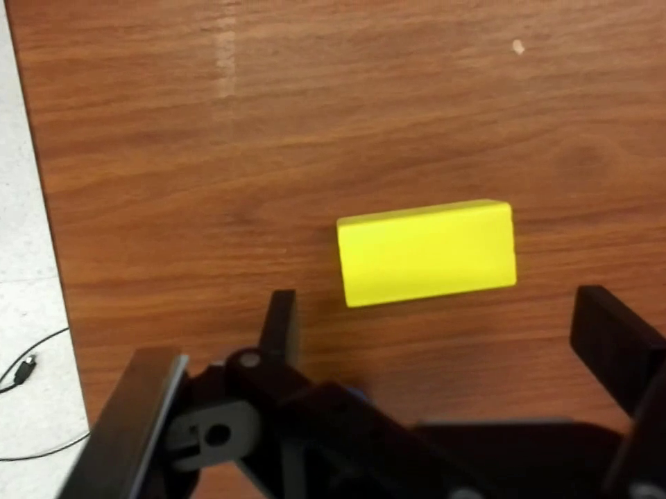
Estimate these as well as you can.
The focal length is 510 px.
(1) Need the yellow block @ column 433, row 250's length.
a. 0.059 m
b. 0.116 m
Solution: a
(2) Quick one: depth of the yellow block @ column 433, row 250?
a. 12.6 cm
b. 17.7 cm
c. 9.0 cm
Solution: b
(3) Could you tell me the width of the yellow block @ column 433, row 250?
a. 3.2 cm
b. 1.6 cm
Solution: a
